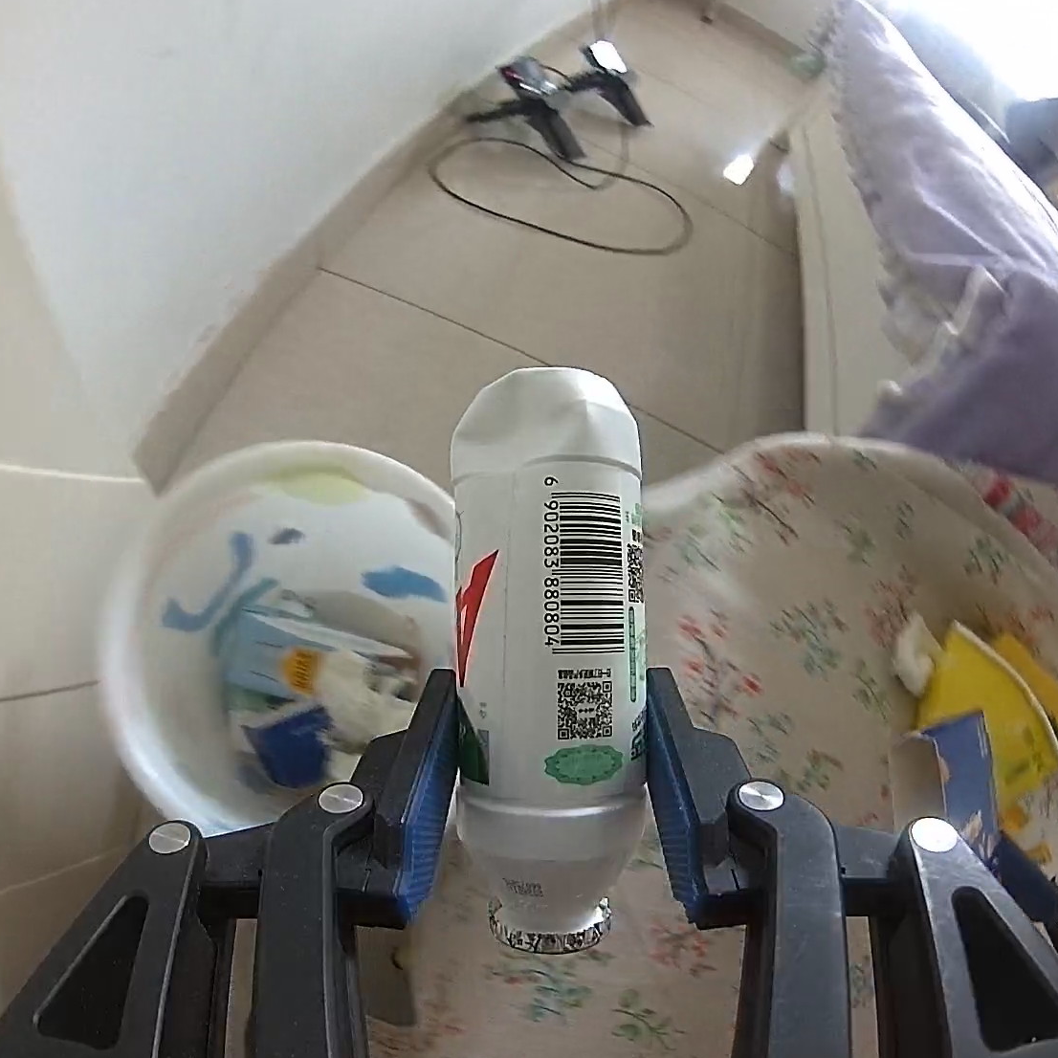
Along the camera's viewing axis, the white plastic bottle is 10.8 cm out.
The real width of the white plastic bottle is roughly 3.4 cm.
The white trash bin appears at a camera distance of 30.6 cm.
The distance from the camera to the floral cloth comes out to 30.9 cm.
